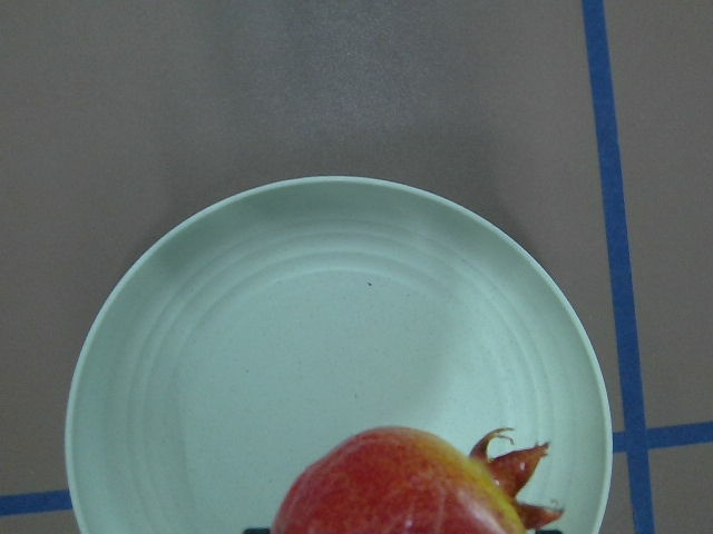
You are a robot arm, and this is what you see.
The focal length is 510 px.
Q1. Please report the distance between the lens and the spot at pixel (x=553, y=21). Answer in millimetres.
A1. ~240 millimeters

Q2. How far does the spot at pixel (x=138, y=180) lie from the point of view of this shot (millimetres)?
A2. ~244 millimeters

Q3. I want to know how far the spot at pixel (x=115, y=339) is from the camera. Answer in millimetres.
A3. ~219 millimeters

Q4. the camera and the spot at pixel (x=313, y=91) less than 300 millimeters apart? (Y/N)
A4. Y

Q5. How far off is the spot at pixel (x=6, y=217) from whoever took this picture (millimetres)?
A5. ~245 millimeters

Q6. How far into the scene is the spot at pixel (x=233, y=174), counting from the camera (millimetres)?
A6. ~243 millimeters

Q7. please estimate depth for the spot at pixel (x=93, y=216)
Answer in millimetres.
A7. ~245 millimeters

